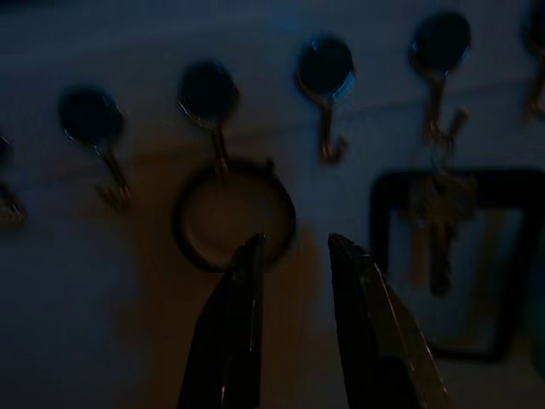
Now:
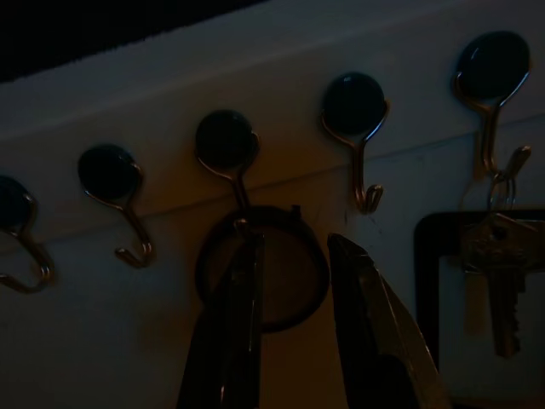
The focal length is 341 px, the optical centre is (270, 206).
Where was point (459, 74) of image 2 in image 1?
[413, 46]
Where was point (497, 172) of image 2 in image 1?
[441, 135]
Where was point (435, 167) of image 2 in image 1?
[391, 129]
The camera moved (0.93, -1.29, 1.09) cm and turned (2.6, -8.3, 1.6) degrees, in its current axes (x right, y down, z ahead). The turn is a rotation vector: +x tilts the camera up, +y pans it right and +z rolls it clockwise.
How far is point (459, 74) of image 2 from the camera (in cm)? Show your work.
Match in image 1: (413, 46)
Lens distortion: small
With the camera's turn undone = (413, 46) rotated by (-2.6, 8.3, -1.6) degrees = (467, 49)
Parallax in y = 49 − 74 = -25 px
Pixels from centre = 49 − 206 = -157 px
Depth = (focal length × move down − pixels from centre × move ahead) / parallax = (341 × (-1.29) − (-157) × 1.09) / (-25) = (-439.89 − (-171.13)) / (-25) = -268.76 / (-25) = 10.8 cm
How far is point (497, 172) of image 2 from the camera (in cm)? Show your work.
Match in image 1: (441, 135)
Lens distortion: small
With the camera's turn undone = (441, 135) rotated by (-2.6, 8.3, -1.6) degrees = (504, 140)
Parallax in y = 140 − 172 = -32 px
Pixels from centre = 140 − 206 = -66 px
Depth = (focal length × move down − pixels from centre × move ahead) / parallax = (341 × (-1.29) − (-66) × 1.09) / (-32) = (-439.89 − (-71.94)) / (-32) = -367.95 / (-32) = 11.5 cm
